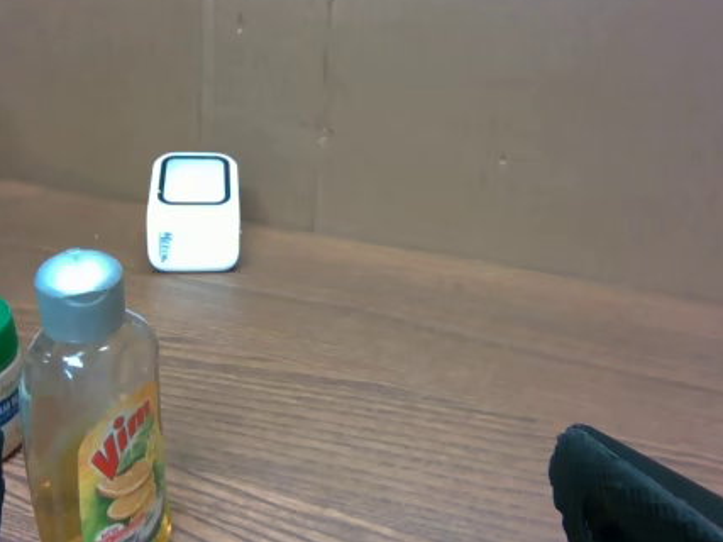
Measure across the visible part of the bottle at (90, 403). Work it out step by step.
Real size ≈ 5.4 cm
Edge pixels: (22, 409), (158, 399)
Apparent size = sqrt((158 - 22)^2 + (409 - 399)^2) = 136 px
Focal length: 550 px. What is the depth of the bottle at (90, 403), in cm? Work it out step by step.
Depth = focal length * real size / apparent size = 550 * 5.4 / 136 = 21.8 cm
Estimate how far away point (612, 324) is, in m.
0.497
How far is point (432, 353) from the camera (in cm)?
44.5
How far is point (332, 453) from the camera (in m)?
0.343
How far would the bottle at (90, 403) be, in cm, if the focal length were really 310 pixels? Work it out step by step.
Depth = focal length * real size / apparent size = 310 * 5.4 / 136 = 12.3 cm
